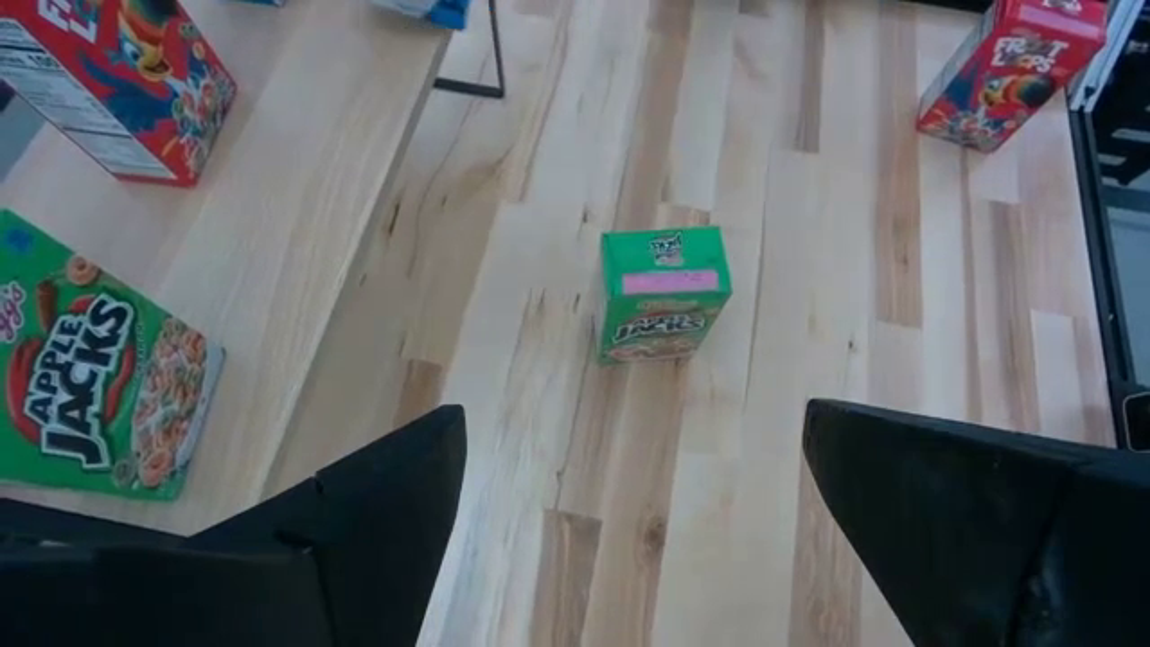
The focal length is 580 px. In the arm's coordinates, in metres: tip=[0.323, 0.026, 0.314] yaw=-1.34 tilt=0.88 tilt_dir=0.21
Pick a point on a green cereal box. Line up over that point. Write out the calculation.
Green cereal box: pixel (110, 369)
Spot straight below the gripper: (587, 600)
Offset right in the image ≈ -0.179 m
Offset up in the image ≈ 0.053 m
Image right, in the arm's axes = (cos(yaw), sin(yaw)) = (cos(-1.34), sin(-1.34)) = (0.229, -0.973)
Image up, in the arm's axes = (-sin(yaw), cos(yaw)) = (0.973, 0.229)
Move = offset right * image right + offset up * image up = -0.179 * (0.229, -0.973) + 0.053 * (0.973, 0.229) = (0.011, 0.186) m
Goal = tip + move = (0.323, 0.026) + (0.011, 0.186) = (0.334, 0.212) m
Distance to move = sqrt(0.011^2 + 0.186^2) = 0.186 m
Lined up before moving (within 0.02 m)? 0.186 >= 0.02, so no
